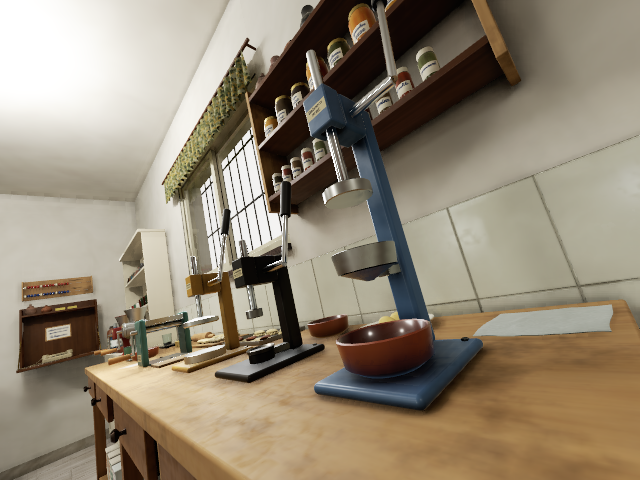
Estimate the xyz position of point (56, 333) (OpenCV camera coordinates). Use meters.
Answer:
(-2.821, 1.001, 2.846)

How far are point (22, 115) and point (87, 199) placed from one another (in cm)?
158.1

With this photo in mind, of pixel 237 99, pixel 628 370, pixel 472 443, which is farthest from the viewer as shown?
pixel 237 99

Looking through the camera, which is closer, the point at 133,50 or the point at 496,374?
the point at 496,374

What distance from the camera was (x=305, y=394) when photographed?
38.9cm

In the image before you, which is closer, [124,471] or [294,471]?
[294,471]

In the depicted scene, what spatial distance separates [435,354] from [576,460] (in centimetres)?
21.5

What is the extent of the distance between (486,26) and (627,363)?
61.1 cm

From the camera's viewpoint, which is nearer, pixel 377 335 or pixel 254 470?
pixel 254 470

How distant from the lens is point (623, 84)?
504 millimetres

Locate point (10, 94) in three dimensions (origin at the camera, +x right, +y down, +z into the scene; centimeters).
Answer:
(-215.6, -101.4, 185.2)

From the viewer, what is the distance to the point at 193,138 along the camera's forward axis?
1.911 m

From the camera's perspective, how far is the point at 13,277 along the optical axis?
9.094 feet

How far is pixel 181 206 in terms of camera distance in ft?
7.692

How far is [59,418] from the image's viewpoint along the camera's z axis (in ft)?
8.858

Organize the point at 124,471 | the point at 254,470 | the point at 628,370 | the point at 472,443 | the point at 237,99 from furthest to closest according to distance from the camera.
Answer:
the point at 237,99, the point at 124,471, the point at 628,370, the point at 254,470, the point at 472,443

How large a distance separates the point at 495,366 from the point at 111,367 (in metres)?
1.870

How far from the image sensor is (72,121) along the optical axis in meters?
2.187

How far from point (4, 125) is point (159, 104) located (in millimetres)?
1161

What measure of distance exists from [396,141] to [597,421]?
780 millimetres

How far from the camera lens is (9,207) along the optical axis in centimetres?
290.2

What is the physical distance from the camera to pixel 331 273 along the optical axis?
3.451 ft

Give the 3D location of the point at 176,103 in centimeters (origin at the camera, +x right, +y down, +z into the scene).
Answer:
(-121.4, -115.4, 224.8)
